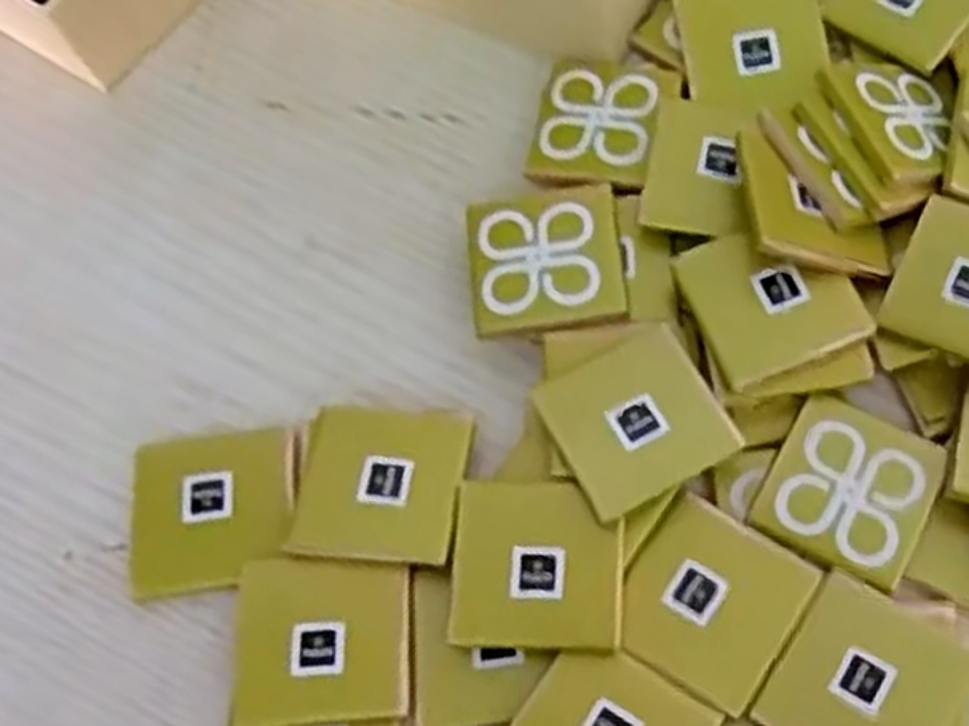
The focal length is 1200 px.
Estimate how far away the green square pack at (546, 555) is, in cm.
25.8
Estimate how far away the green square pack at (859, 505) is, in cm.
26.8
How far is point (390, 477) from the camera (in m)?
0.266
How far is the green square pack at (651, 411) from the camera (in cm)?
26.8
